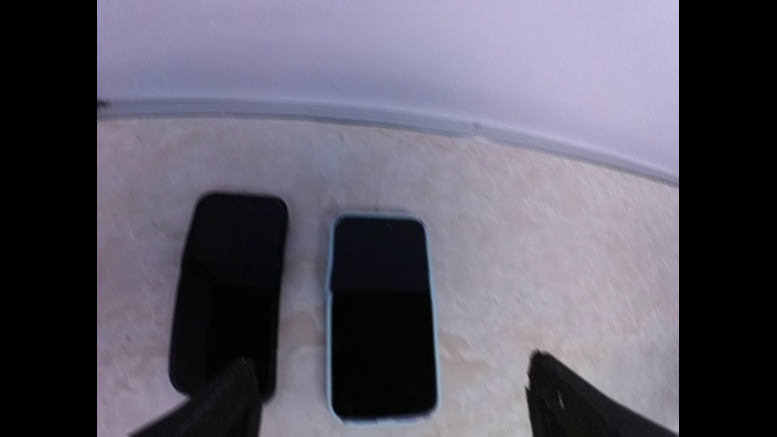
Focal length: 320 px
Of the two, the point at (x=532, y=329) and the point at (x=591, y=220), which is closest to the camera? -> The point at (x=532, y=329)
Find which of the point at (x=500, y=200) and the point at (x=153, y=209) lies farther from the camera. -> The point at (x=500, y=200)
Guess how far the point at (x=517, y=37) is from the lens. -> 24.6 cm
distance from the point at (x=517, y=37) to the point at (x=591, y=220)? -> 20.8 cm
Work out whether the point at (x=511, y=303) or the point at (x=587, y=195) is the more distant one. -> The point at (x=587, y=195)
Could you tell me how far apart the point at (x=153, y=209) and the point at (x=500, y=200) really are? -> 31.1 cm
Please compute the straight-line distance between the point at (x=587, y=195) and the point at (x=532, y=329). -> 18.5 cm
